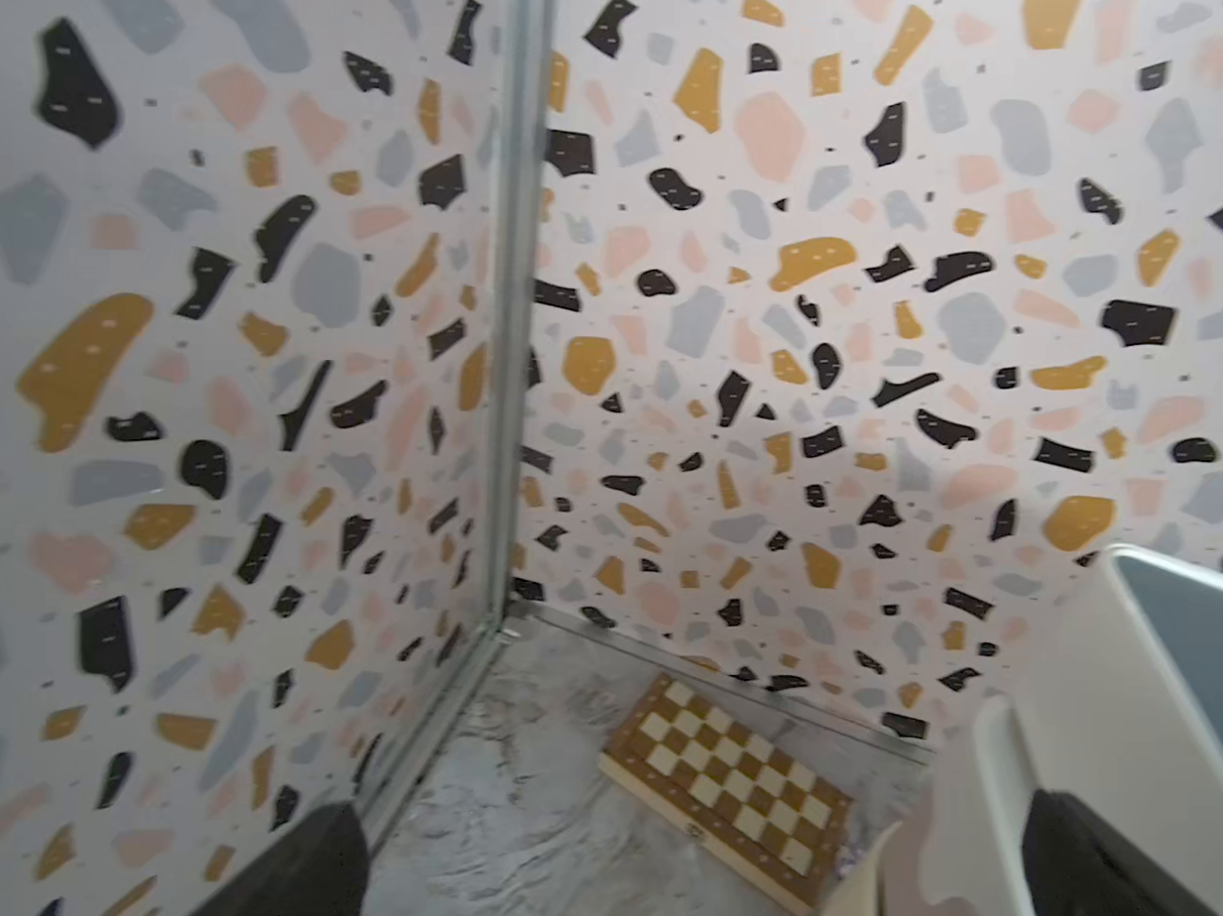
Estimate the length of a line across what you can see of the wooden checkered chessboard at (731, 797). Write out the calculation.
Real size ≈ 11.8 cm
Edges: (699, 840), (771, 745)
Size in pixels = √((771 - 699)² + (840 - 745)²) = 119 px
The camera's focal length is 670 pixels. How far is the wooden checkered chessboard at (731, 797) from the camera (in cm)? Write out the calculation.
Depth = focal length · real size / size in pixels = 670 · 11.8 / 119 = 66.4 cm
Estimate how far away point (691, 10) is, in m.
0.51
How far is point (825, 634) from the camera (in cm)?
77.8
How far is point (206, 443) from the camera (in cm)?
38.3
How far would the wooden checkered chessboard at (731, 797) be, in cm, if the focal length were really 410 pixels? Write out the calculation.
Depth = focal length · real size / size in pixels = 410 · 11.8 / 119 = 40.7 cm
